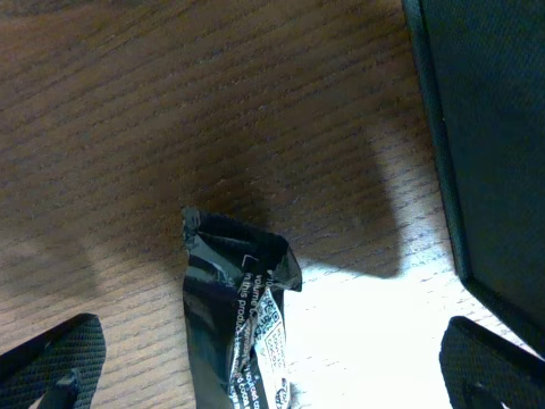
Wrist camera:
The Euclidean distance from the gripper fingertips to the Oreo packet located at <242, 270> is 0.9in.
